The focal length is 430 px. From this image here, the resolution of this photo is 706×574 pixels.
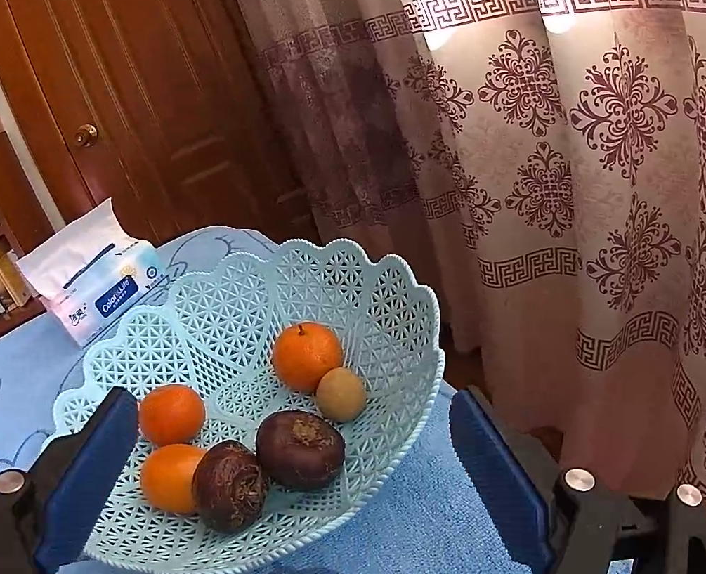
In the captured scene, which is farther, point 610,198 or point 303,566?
point 610,198

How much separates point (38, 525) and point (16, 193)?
1.365m

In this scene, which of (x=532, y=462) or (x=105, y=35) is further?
(x=105, y=35)

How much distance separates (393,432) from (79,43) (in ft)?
4.528

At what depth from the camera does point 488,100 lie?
52.3 centimetres

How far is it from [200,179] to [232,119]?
21.3 centimetres

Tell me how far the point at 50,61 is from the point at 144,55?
1.032 ft

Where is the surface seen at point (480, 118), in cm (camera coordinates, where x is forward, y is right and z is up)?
(53.9, 17.8, 22.5)

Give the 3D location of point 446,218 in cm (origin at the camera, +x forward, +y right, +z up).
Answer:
(93.5, 20.9, 14.8)

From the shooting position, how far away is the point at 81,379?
0.312 meters

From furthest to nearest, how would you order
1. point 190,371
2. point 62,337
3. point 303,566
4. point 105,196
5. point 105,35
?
point 105,196 → point 105,35 → point 62,337 → point 190,371 → point 303,566

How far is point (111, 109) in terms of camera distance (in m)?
1.080

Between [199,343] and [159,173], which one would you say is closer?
[199,343]

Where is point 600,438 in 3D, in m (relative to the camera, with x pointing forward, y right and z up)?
(0.548, 0.381, -0.226)

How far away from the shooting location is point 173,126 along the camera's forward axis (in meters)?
1.165

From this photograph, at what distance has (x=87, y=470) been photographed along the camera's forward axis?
7.4 centimetres

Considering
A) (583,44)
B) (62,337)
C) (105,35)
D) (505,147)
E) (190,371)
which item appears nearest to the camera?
(190,371)

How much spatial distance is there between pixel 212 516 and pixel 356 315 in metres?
0.139

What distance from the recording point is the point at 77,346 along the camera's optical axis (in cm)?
35.9

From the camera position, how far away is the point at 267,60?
918 millimetres

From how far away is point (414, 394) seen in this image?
18.3 centimetres

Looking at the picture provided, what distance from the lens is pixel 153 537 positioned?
15.8 cm

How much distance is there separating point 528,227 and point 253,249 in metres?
0.416
